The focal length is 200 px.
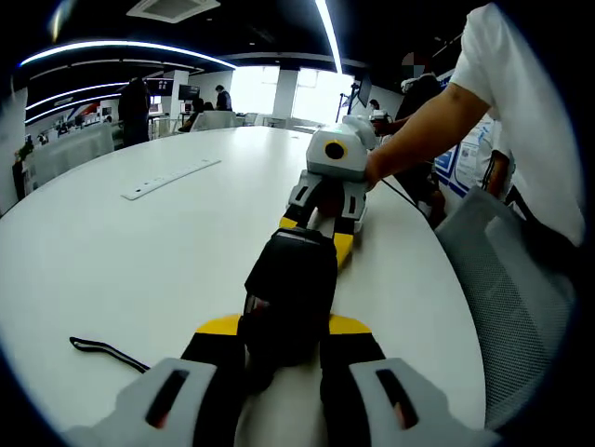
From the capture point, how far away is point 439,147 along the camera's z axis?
0.783 feet

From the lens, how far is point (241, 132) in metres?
1.137

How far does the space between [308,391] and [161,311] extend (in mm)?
132

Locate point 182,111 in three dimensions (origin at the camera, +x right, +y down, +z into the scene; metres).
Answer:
(-2.259, -2.432, 3.104)

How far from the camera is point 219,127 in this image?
4.718 feet

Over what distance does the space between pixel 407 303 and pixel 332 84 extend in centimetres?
603.4

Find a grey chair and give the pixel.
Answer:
(521, 280)

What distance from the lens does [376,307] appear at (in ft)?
0.572

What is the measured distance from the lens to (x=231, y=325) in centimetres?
9.3

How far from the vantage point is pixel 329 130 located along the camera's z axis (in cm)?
20.4

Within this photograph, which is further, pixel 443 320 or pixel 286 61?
pixel 286 61

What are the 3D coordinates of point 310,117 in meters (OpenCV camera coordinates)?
(0.551, -3.173, 5.013)

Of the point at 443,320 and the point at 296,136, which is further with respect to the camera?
the point at 296,136

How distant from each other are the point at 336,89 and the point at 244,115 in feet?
9.315

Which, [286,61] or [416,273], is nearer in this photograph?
[416,273]

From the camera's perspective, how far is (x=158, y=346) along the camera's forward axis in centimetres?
10.2

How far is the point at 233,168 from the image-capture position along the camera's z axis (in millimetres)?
465

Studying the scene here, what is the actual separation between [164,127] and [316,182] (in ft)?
15.623
